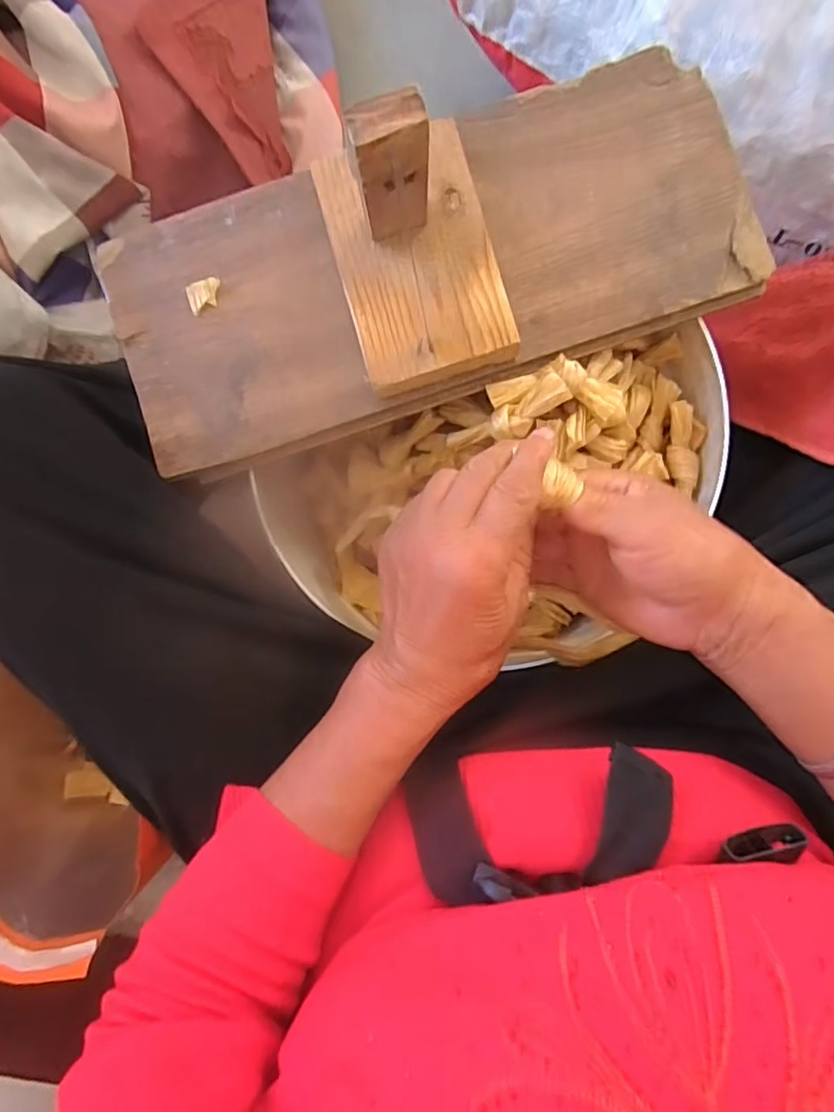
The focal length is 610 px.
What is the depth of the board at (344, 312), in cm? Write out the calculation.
Edge pixels: (130, 373), (738, 163)
Actual size ≈ 33.5 cm
Size in pixels = √((738 − 130)² + (373 − 163)²) = 643 px
Distance from the camera = focal length × actual size / size in pixels = 610 × 33.5 / 643 = 31.8 cm
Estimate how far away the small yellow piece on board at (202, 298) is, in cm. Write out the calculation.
Edge pixels: (201, 280), (200, 315)
Actual size ≈ 2.2 cm
Size in pixels = √((201 − 200)² + (315 − 280)²) = 35 px
Distance from the camera = focal length × actual size / size in pixels = 610 × 2.2 / 35 = 38.3 cm
